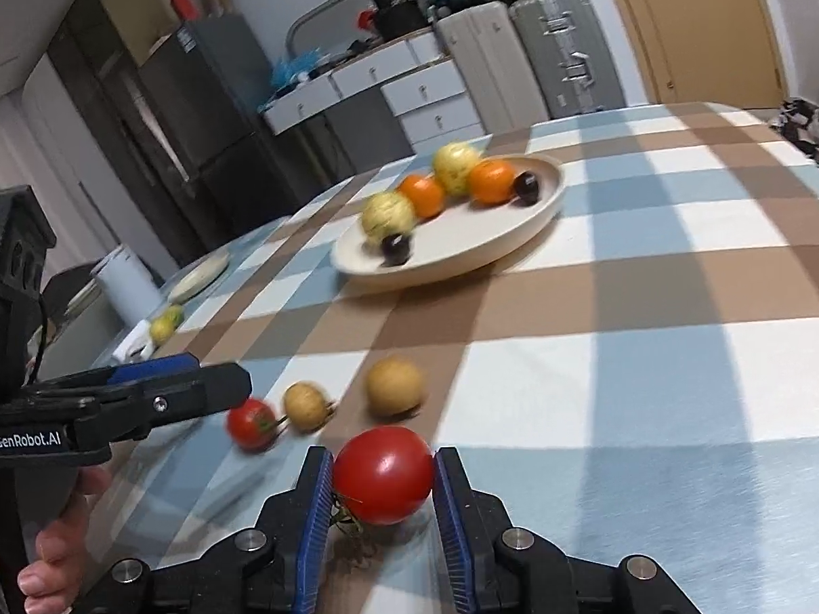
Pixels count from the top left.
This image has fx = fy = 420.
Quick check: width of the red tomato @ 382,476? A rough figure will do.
about 3 cm
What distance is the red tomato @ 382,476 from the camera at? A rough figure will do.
about 12 cm
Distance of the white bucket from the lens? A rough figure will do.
about 105 cm
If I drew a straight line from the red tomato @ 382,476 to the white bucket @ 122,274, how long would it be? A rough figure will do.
about 124 cm
